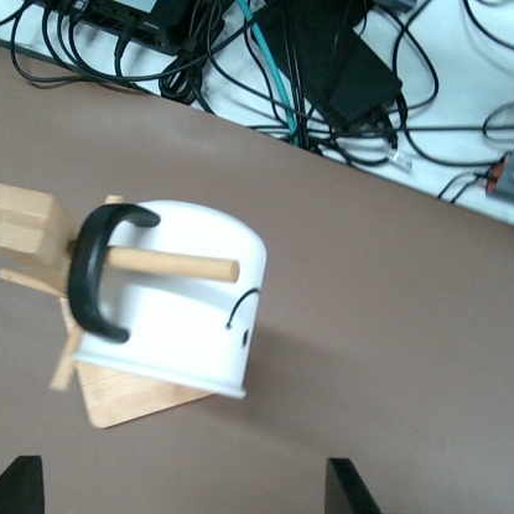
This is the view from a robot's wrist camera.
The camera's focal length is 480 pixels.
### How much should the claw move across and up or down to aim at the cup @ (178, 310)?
6 mm to the left, then 53 mm up.

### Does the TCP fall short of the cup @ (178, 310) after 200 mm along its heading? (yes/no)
No.

